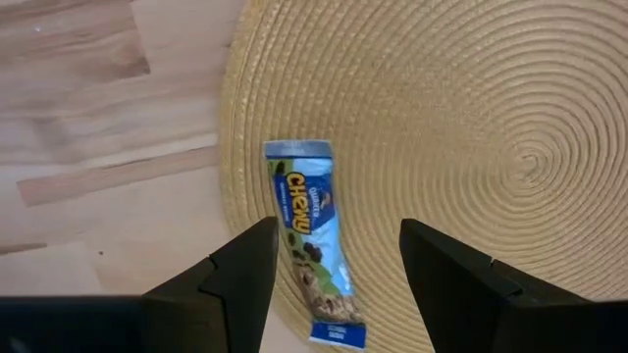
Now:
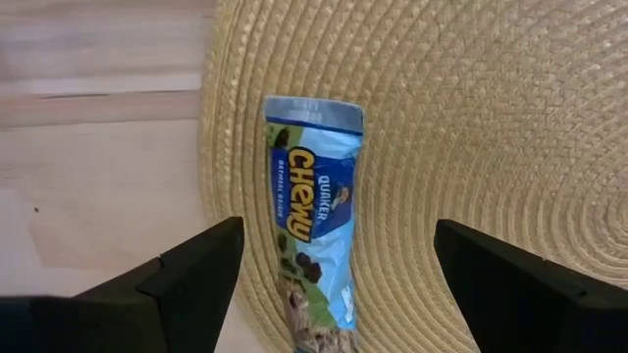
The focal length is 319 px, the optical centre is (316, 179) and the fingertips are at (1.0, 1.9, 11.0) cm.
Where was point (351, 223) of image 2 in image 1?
[337, 216]
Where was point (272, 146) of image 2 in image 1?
[273, 175]
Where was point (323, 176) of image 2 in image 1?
[312, 188]
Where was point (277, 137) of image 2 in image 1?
[276, 168]
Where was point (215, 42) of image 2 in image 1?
[224, 113]
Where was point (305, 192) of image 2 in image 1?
[302, 201]
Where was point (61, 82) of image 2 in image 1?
[115, 156]
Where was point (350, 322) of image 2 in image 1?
[349, 289]
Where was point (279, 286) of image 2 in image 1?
[293, 273]
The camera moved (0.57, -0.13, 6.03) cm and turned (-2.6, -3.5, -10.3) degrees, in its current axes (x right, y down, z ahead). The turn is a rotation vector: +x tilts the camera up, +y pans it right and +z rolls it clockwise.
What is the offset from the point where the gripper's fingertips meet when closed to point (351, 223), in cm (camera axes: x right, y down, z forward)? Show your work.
Match in image 1: (337, 216)
Lens distortion: small
Without the rotation = (337, 216) rotated by (2.6, 3.5, 10.3) degrees = (351, 207)
Shift in y = 207 - 223 = -16 px
Pixels from centre = 207 - 179 = 28 px
Depth = (focal length * move down - pixels from centre * move ahead) / shift = (319 * (-0.13) - 28 * 6.03) / (-16) = (-41.47 - 168.84) / (-16) = -210.31 / (-16) = 13.1 cm
Right of the camera = (x - centre x) * depth / focal length = (351 - 316) * 13.1 / 319 = 1.4 cm
Down from the camera = (y - centre y) * depth / focal length = (223 - 179) * 13.1 / 319 = 1.8 cm
From the fingertips = (right, down, depth) - fingertips = (1.4, 1.8, 13.1) - (1.0, 1.9, 11.0) = (0.4, -0.1, 2.1) cm
Between the fingers? no
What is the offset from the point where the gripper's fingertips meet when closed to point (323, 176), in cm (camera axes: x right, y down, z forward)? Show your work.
Match in image 1: (312, 188)
Lens distortion: small
Without the rotation = (312, 188) rotated by (2.6, 3.5, 10.3) degrees = (331, 174)
Shift in x = 331 - 323 = 8 px, too small to triangulate
Estimated depth ~ 11.7 cm
Right of the camera = (x - centre x) * depth / focal length = (323 - 316) * 11.7 / 319 = 0.3 cm
Down from the camera = (y - centre y) * depth / focal length = (176 - 179) * 11.7 / 319 = -0.1 cm
From the fingertips = (right, down, depth) - fingertips = (0.3, -0.1, 11.7) - (1.0, 1.9, 11.0) = (-0.7, -2.0, 0.7) cm
Between the fingers? maybe
